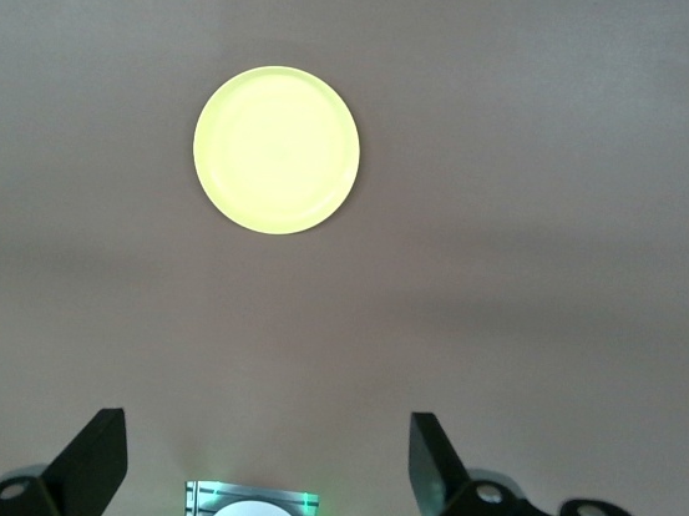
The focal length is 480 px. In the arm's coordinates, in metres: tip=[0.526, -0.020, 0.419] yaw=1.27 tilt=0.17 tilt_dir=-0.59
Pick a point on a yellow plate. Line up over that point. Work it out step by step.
Yellow plate: pixel (274, 140)
Going straight down, the gripper lands at: (308, 202)
Offset right in the picture ~ -0.038 m
Offset up in the picture ~ 0.071 m
Picture right, in the arm's axes = (cos(yaw), sin(yaw)) = (cos(1.27), sin(1.27)) = (0.296, 0.955)
Picture up, in the arm's axes = (-sin(yaw), cos(yaw)) = (-0.955, 0.296)
Move = offset right * picture right + offset up * picture up = -0.038 * (0.296, 0.955) + 0.071 * (-0.955, 0.296) = (-0.079, -0.015) m
Target = tip + move = (0.526, -0.020) + (-0.079, -0.015) = (0.447, -0.035) m
Distance to move = sqrt((-0.079)**2 + (-0.015)**2) = 0.080 m
Already lined up (within 0.02 m)? 0.080 >= 0.02, so no
